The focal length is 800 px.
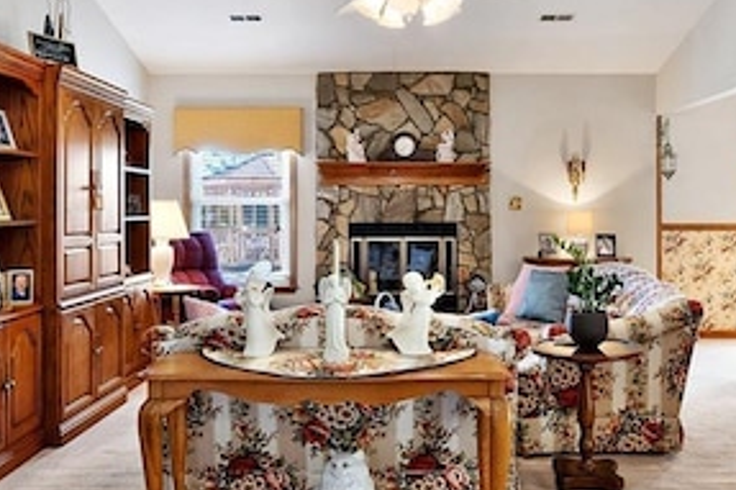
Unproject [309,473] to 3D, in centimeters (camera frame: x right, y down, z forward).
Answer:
(-23, 92, 329)

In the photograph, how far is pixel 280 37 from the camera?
7.10m

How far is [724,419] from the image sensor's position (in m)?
4.74

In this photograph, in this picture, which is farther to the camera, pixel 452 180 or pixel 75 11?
pixel 452 180

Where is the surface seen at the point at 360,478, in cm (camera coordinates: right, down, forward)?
(-2, 85, 296)

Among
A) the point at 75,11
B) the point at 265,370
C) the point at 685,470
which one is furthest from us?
the point at 75,11

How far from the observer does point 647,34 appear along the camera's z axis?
23.0ft

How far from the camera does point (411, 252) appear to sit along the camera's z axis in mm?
7994

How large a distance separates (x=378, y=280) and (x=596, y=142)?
102 inches

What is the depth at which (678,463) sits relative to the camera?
13.0 feet

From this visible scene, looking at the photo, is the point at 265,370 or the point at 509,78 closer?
the point at 265,370

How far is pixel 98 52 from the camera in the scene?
21.6 feet

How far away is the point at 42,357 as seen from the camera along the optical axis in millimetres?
4340

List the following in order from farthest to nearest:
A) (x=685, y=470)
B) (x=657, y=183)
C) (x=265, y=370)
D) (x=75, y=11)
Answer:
(x=657, y=183)
(x=75, y=11)
(x=685, y=470)
(x=265, y=370)

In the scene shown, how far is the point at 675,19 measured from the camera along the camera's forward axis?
6677mm

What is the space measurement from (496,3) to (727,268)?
3.53 metres

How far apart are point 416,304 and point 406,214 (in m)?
5.04

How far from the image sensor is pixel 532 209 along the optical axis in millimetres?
7999

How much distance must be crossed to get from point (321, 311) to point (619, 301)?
272 cm

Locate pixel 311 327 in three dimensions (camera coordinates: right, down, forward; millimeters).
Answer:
(-218, 322, 3188)

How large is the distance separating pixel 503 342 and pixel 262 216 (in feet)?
17.4

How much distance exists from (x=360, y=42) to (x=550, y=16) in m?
1.70
